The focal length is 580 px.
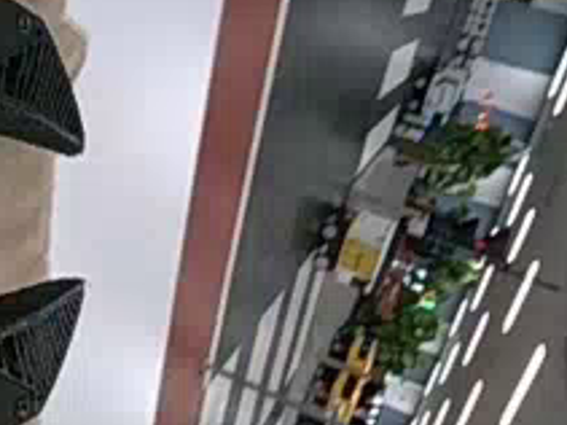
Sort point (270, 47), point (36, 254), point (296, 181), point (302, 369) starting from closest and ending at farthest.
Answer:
point (36, 254)
point (270, 47)
point (296, 181)
point (302, 369)

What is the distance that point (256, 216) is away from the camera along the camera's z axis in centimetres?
374.7

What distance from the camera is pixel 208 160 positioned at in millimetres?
2709

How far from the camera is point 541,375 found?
6265 mm

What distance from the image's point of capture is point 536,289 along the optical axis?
312.17 inches

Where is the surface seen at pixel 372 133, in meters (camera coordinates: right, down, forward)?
(1.058, -0.945, 6.947)

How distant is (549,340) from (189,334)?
476.6 centimetres

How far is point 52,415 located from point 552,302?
7.372 m

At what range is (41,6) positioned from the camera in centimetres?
27.7

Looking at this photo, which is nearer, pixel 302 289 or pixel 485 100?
pixel 302 289

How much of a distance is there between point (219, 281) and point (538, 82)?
492.22 inches

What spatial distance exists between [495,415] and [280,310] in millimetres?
3862

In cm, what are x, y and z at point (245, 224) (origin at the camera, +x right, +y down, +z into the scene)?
(-22.8, 7.4, 356.3)

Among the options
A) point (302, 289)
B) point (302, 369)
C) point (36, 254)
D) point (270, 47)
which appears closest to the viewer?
point (36, 254)

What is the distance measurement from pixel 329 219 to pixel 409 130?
3.573 m

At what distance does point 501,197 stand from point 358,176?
772.8 cm

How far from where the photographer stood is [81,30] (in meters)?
0.325

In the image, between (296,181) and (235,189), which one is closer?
(235,189)

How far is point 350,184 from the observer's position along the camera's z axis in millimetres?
6687

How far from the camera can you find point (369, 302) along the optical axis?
1165.2cm

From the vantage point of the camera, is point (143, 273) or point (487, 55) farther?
point (487, 55)

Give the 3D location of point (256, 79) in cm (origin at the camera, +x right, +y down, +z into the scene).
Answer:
(-13.4, -66.9, 293.5)

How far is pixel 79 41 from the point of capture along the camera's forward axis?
12.71 inches
